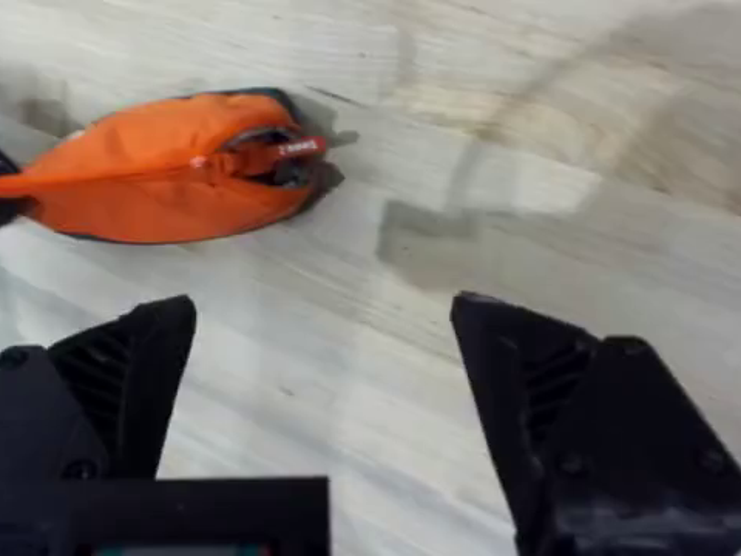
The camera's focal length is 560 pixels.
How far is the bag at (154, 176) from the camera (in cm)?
34.2
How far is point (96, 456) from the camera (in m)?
0.11
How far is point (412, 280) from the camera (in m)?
0.35
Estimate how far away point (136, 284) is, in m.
0.45
